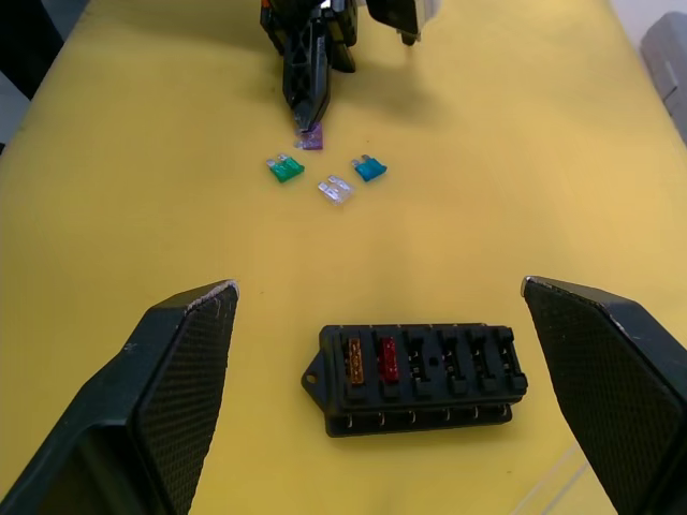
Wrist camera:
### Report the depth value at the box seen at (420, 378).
18.1 cm.

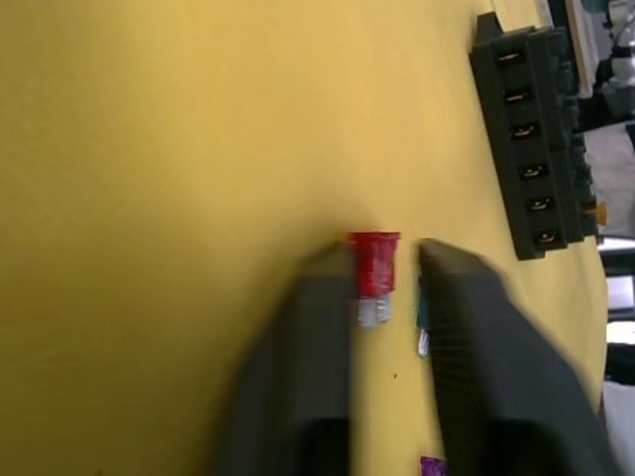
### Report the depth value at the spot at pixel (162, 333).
6.3 cm.

